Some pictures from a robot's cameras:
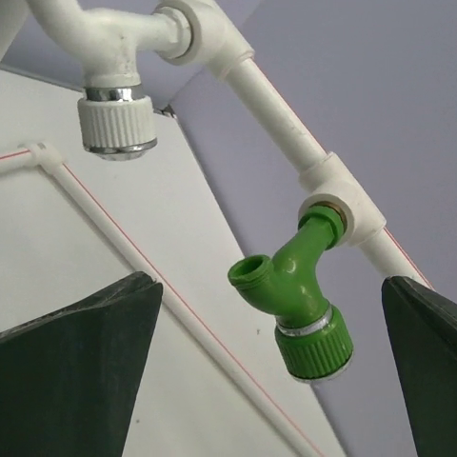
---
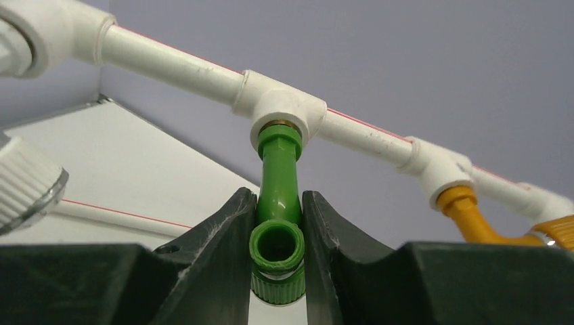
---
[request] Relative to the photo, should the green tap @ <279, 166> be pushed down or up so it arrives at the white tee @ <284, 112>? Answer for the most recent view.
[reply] up
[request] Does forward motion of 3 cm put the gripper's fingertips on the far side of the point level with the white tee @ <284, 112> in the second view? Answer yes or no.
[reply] No
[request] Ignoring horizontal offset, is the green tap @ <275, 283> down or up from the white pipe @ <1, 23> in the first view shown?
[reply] down
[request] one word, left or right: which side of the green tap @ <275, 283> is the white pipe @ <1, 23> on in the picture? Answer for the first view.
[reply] left
